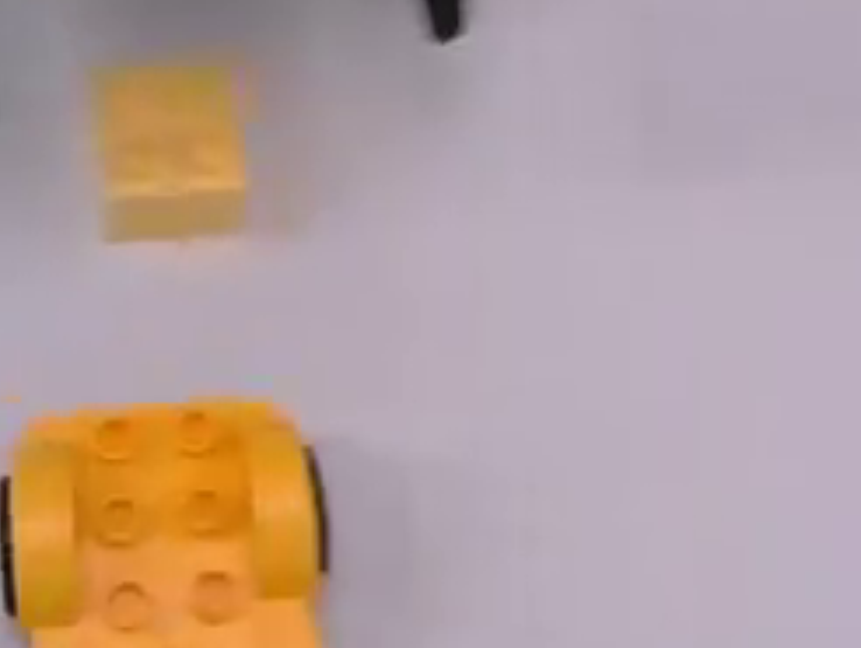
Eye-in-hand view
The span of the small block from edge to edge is 3.3 centimetres.
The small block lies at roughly 30.2 centimetres from the camera.
